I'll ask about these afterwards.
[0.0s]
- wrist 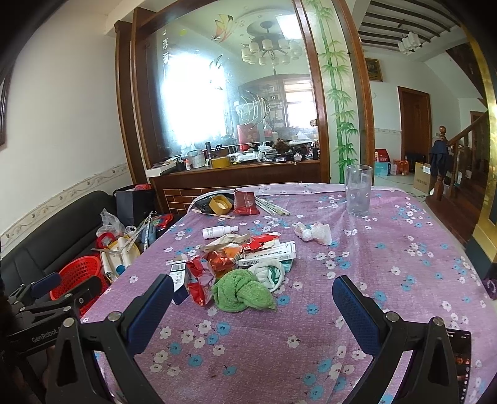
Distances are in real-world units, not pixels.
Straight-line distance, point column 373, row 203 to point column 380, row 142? Just about 4141 mm.
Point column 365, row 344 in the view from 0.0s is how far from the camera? Depth: 62 mm.
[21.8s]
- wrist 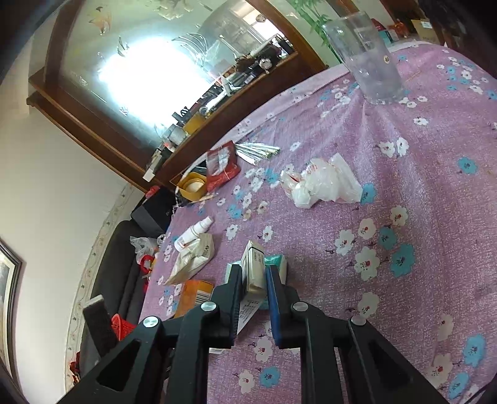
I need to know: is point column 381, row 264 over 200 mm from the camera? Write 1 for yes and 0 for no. 0
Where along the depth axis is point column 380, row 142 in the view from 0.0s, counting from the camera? About 3366 mm from the camera.
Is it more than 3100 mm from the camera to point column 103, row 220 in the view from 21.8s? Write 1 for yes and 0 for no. 0
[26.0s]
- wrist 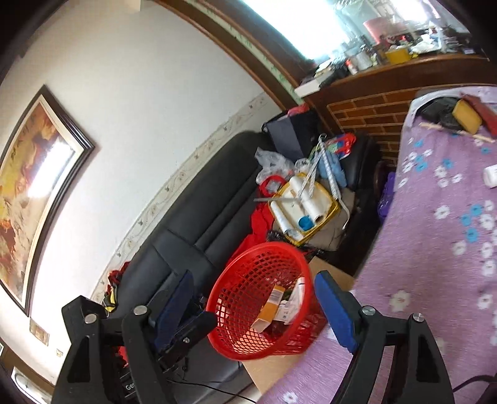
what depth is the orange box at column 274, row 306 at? It's roughly 331 mm from the lens.
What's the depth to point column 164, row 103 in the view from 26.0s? Roughly 1050 mm.
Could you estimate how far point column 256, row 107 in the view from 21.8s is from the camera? Around 648 mm.
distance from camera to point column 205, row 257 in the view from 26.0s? I'd estimate 1031 mm.
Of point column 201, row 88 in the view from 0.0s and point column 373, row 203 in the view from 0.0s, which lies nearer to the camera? The closer one is point column 373, row 203 in the view from 0.0s.
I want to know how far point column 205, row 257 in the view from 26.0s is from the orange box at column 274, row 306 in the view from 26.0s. roughly 761 mm
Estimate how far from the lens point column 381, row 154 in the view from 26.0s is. About 815 mm from the camera.
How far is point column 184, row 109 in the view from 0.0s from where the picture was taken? That's 1156 mm.
